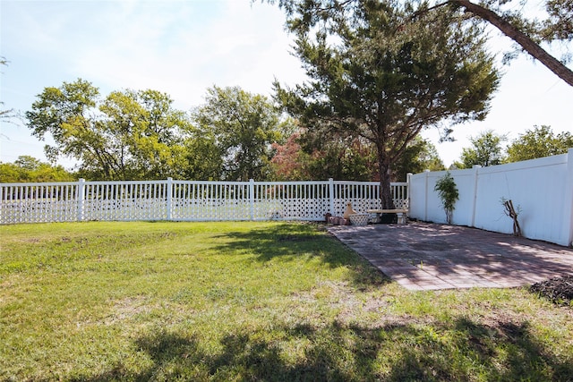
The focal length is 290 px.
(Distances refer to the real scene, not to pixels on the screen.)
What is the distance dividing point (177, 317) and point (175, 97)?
23.9 meters

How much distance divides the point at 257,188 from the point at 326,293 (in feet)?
26.3

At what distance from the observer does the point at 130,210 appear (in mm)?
10266

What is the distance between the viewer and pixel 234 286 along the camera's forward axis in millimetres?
3113

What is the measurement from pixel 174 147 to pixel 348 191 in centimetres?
1515

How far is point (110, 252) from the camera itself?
15.9 ft

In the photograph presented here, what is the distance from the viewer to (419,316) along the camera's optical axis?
2383 millimetres

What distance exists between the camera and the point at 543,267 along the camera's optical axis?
3.81m

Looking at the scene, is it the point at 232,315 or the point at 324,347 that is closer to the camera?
the point at 324,347

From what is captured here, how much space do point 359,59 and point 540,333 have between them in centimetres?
723

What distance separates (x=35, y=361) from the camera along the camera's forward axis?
179cm

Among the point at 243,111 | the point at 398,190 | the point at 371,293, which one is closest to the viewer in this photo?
the point at 371,293

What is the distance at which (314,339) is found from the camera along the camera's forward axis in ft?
6.66

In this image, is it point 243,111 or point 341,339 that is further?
point 243,111

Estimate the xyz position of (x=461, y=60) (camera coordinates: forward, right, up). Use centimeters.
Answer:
(770, 458, 342)

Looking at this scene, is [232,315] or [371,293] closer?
[232,315]

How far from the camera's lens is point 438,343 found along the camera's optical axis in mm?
1979

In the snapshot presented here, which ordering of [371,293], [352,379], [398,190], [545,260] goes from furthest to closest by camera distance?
[398,190], [545,260], [371,293], [352,379]

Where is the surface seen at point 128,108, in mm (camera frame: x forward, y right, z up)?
(19500, -10475, 5460)

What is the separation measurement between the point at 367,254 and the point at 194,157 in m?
20.2

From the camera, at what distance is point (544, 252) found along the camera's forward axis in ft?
15.7

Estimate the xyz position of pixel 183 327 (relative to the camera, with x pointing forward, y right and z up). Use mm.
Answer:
(2205, -768, -1027)

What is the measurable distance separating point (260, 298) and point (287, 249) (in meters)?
2.34
